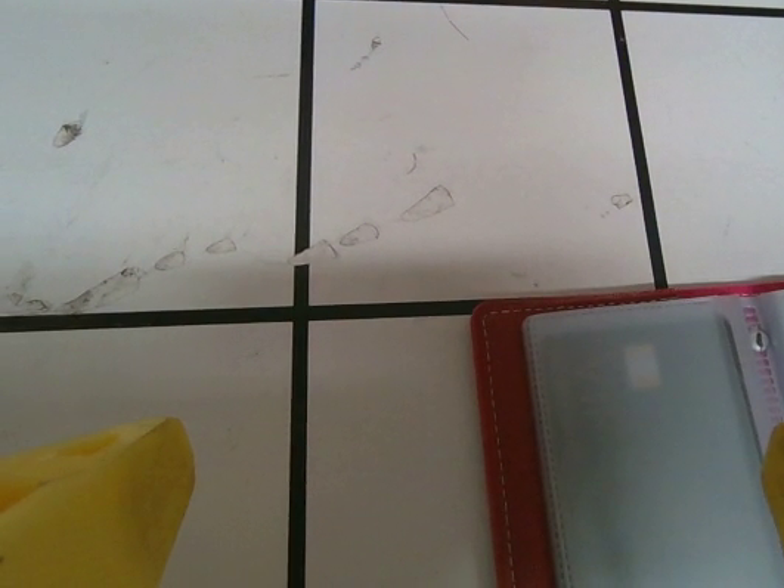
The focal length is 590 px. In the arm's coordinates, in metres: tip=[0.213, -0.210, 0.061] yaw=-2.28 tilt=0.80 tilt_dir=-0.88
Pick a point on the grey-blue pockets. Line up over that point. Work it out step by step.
Grey-blue pockets: pixel (635, 441)
Where the gripper would land: (439, 443)
Offset right in the image ≈ 0.049 m
Offset up in the image ≈ 0.000 m
Image right, in the arm's axes = (cos(yaw), sin(yaw)) = (cos(-2.28), sin(-2.28)) = (-0.651, -0.759)
Image up, in the arm's axes = (-sin(yaw), cos(yaw)) = (0.759, -0.651)
Move = offset right * image right + offset up * image up = 0.049 * (-0.651, -0.759) + 0.000 * (0.759, -0.651) = (-0.032, -0.037) m
Target = tip + move = (0.213, -0.210) + (-0.032, -0.037) = (0.181, -0.247) m
Length of the move = sqrt((-0.032)^2 + (-0.037)^2) = 0.049 m
Lined up before the move (within 0.02 m)? 0.049 >= 0.02, so no
